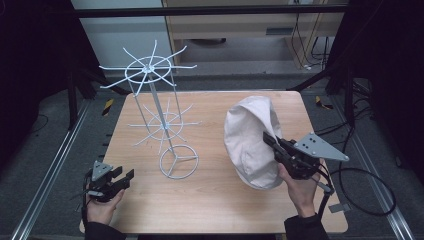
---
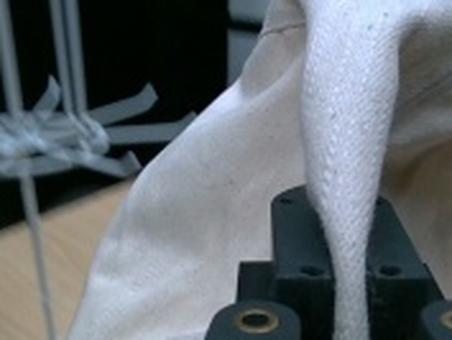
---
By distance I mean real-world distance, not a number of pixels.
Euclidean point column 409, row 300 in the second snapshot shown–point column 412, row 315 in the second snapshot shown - 2 millimeters
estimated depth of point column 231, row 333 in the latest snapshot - 67 millimeters
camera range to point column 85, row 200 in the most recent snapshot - 724 millimeters
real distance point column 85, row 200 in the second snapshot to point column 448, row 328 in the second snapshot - 690 millimeters
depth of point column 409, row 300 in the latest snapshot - 76 millimeters
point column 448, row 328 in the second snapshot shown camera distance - 65 millimeters
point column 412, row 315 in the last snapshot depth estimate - 76 millimeters
